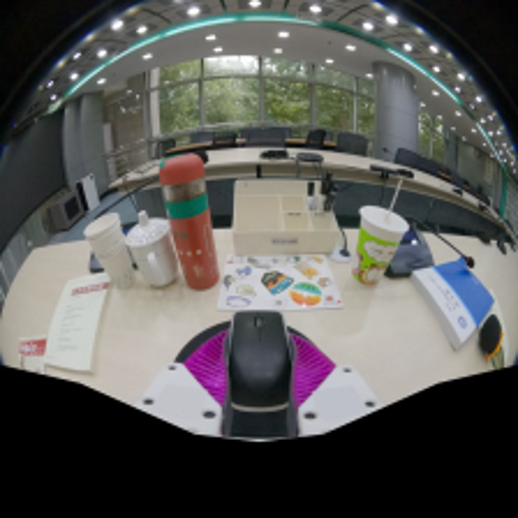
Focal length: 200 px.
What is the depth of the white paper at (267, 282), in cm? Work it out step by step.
Physical span ≈ 20.7 cm
Edges: (223, 282), (334, 282)
Span in pixels = 334 - 223 = 111 px
Distance = focal length * physical span / span in pixels = 200 * 20.7 / 111 = 37.3 cm
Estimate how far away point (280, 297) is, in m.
0.34
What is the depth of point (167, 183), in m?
0.24
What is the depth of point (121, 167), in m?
3.84
